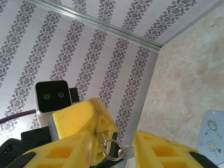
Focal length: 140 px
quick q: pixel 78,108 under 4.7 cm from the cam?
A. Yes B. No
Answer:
B
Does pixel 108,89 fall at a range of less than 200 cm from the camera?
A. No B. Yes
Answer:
B
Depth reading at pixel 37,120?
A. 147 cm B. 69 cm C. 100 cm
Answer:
B
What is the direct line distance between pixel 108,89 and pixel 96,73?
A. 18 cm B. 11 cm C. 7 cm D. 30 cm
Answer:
B
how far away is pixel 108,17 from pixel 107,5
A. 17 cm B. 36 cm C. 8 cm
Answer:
C
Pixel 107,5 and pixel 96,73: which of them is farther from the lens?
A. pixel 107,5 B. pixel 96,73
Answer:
B
